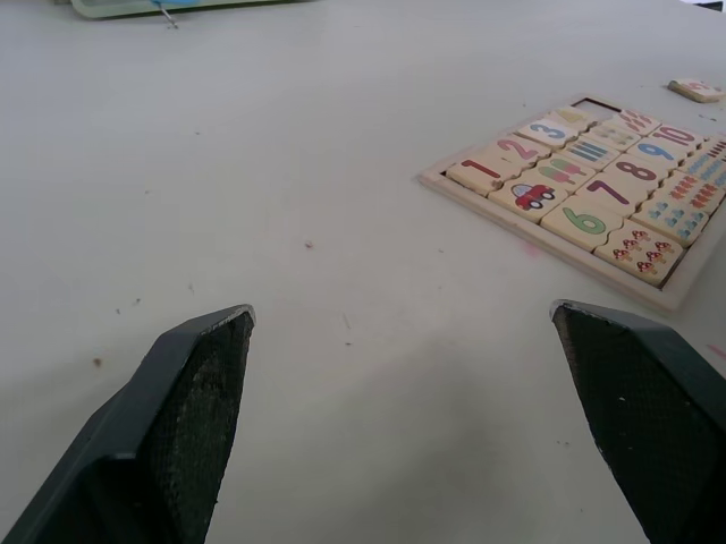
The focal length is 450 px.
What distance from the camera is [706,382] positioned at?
0.06 metres

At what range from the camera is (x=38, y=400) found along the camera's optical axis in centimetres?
12.1

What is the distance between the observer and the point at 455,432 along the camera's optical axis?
12.6 centimetres

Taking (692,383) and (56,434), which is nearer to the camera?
(692,383)

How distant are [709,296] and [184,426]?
0.677 feet

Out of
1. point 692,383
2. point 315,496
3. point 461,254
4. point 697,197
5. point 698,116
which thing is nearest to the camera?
point 692,383

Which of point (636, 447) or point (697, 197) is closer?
point (636, 447)

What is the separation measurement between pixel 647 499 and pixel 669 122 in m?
0.34

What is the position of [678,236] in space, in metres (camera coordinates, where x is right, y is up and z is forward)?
(0.147, 0.016, 0.204)

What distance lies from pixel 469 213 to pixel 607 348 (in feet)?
0.44

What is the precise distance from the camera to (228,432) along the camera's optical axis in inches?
3.32

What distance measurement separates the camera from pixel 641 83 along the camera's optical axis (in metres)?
0.37

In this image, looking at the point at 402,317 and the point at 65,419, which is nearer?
the point at 65,419

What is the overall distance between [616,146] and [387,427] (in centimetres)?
23.7

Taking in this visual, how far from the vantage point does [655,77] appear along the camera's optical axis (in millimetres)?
387

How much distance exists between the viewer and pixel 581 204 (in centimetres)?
21.5

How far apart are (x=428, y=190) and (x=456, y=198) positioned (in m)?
0.01

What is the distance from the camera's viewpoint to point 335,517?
0.10m

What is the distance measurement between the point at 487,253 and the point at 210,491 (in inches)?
5.71

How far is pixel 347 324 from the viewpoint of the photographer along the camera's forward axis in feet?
0.50

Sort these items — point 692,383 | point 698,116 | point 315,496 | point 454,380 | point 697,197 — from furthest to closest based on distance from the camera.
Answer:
point 698,116 > point 697,197 > point 454,380 > point 315,496 > point 692,383

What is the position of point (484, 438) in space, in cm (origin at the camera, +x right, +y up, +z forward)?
(3.5, -4.7, 12.5)

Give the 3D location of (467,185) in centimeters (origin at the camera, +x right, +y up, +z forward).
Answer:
(5.2, 4.3, 22.1)
